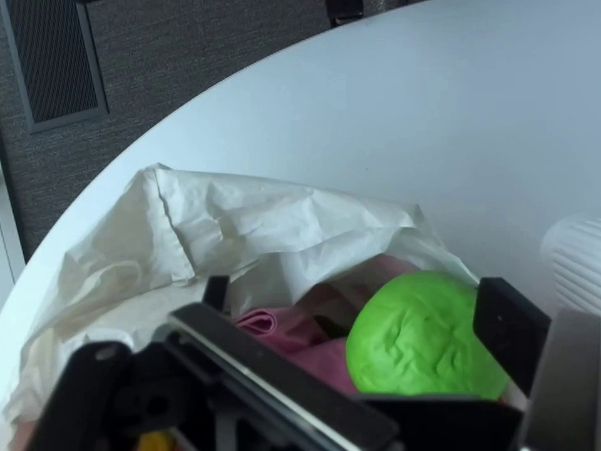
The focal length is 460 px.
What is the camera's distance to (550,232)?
31.1cm

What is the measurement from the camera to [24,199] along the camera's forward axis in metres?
1.31

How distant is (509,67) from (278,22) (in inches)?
35.24

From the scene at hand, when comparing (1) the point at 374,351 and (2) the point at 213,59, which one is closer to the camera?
(1) the point at 374,351

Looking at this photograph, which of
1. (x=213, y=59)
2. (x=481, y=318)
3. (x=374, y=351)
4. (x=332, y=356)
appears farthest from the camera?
(x=213, y=59)

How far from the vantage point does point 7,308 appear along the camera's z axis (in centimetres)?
39.8

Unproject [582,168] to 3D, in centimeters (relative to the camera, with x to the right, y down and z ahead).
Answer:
(17.7, -3.6, 30.3)

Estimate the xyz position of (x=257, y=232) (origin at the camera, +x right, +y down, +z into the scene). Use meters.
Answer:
(-0.026, 0.004, 0.271)

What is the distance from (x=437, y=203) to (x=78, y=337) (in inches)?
9.61

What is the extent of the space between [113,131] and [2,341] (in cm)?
92.9

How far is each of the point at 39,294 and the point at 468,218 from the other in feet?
1.16

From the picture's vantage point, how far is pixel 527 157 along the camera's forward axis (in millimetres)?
308

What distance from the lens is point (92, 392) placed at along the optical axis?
8.5cm

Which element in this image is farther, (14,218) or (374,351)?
(14,218)

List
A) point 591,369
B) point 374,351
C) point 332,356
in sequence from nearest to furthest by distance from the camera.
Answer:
point 591,369
point 374,351
point 332,356

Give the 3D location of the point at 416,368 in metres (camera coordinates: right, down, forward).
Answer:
(0.055, 0.068, 0.223)

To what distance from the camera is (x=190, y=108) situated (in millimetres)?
346

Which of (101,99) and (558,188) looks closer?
(558,188)

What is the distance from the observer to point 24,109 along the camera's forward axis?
126.0cm

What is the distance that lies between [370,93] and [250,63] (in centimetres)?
87.5

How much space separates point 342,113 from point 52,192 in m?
1.22

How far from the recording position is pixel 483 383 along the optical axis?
0.22 meters

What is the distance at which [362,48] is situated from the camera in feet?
1.04
